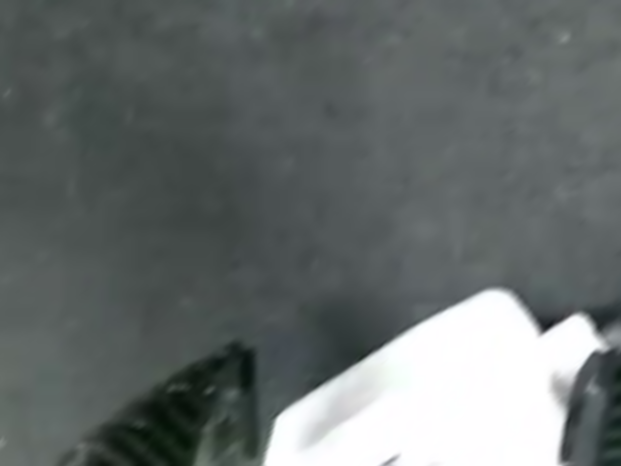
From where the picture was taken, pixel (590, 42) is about 10.9 centimeters away.
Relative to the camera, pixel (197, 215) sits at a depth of 12.9 centimeters.
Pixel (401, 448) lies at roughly 13.2 centimeters from the camera.
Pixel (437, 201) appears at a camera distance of 12.3 centimeters.
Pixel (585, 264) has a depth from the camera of 12.6 centimeters.
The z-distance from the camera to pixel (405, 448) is 13.1 centimeters.
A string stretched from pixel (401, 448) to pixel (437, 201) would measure 4.0 centimeters.
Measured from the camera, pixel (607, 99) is 11.3 centimeters away.
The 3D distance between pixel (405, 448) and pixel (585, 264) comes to 4.0 centimeters.
